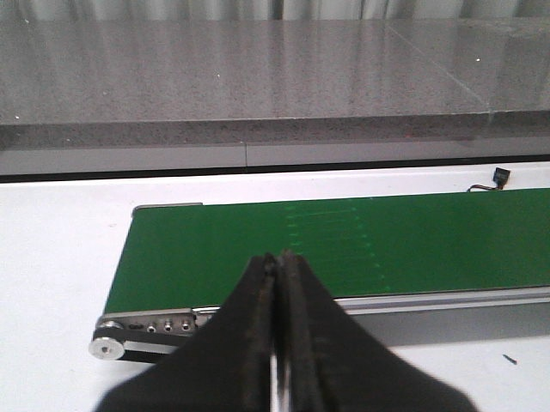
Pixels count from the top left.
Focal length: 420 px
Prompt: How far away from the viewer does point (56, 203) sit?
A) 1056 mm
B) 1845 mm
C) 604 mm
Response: C

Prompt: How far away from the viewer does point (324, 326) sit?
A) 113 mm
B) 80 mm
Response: B

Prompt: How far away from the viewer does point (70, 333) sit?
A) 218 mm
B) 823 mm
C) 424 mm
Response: C

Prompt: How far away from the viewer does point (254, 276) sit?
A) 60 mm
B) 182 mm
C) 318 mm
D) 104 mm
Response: D

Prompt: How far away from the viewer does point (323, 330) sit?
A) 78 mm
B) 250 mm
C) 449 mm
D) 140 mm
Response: A

